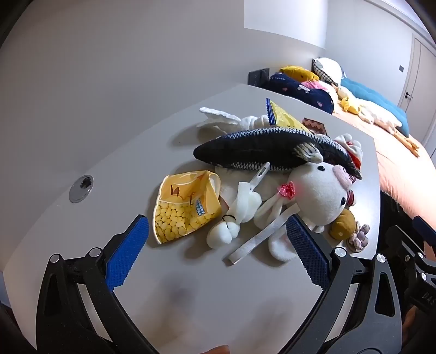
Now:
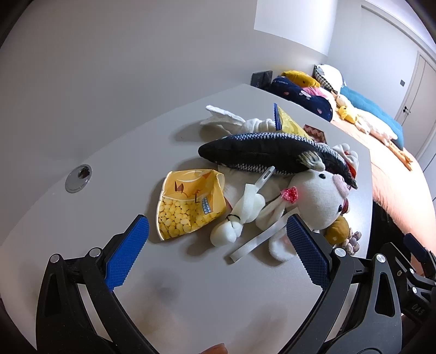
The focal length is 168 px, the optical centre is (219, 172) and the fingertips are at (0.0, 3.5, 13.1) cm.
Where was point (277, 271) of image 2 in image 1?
[279, 271]
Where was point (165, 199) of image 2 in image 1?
[161, 203]
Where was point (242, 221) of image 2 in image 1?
[238, 221]
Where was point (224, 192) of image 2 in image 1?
[221, 193]
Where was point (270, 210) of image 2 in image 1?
[267, 208]
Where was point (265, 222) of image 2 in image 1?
[264, 221]
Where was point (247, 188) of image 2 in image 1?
[240, 187]
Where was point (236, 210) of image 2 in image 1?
[231, 210]
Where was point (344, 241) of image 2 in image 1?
[351, 236]
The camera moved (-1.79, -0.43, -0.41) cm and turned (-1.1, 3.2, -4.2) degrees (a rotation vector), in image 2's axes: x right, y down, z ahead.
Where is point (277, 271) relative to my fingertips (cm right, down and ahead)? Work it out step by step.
Same point in image 1: (279, 271)
Lens distortion: too large to triangulate
Depth by eye ≈ 16.4 cm
Right of the camera ≈ 6.8 cm
Down from the camera ≈ 11.6 cm
From the fingertips = (right, down, depth) - fingertips = (6.8, 11.6, 16.4) - (0.0, 3.5, 13.1) = (6.8, 8.1, 3.3) cm
Would the fingertips close on that exact spot? no
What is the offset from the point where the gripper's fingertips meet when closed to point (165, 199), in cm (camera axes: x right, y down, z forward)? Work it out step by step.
Same point in image 1: (161, 203)
Lens distortion: small
Corrected for the turn = (161, 203) rotated by (1.1, -3.2, 4.2) degrees = (148, 196)
Parallax in x = 148 - 165 = -17 px
Pixels from centre = 148 - 219 = -71 px
Depth = (focal length · move right - pixels from centre · move ahead) / parallax = (168 · (-1.79) - (-71) · (-0.41)) / (-17) = (-300.72 - 29.11) / (-17) = -329.83 / (-17) = 19.4 cm
Right of the camera ≈ -6.6 cm
Down from the camera ≈ 3.2 cm
From the fingertips = (right, down, depth) - fingertips = (-6.6, 3.2, 19.4) - (0.0, 3.5, 13.1) = (-6.6, -0.3, 6.3) cm
Would the fingertips close on that exact spot? no
